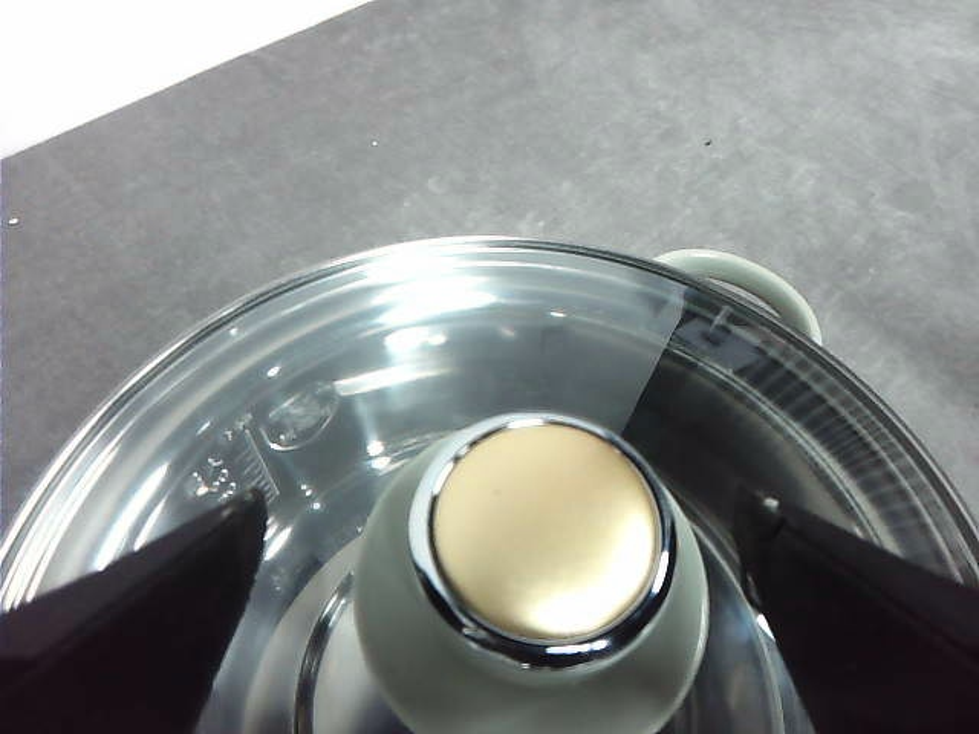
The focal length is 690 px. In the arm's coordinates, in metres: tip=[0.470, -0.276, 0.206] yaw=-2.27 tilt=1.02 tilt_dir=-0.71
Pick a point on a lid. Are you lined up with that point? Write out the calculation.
Lid: at (311, 389)
Where the gripper would land, going straight down: (500, 508)
Offset right in the image: about -0.057 m
Offset up in the image: about 0.066 m
Image right, in the arm's axes = (cos(yaw), sin(yaw)) = (cos(-2.27), sin(-2.27)) = (-0.644, -0.765)
Image up, in the arm's axes = (-sin(yaw), cos(yaw)) = (0.765, -0.644)
Move = offset right * image right + offset up * image up = -0.057 * (-0.644, -0.765) + 0.066 * (0.765, -0.644) = (0.087, 0.001) m
Goal = tip + move = (0.470, -0.276) + (0.087, 0.001) = (0.557, -0.275) m
Length of the move = sqrt(0.087^2 + 0.001^2) = 0.087 m
Lined up (within 0.02 m)? 0.087 >= 0.02, so no
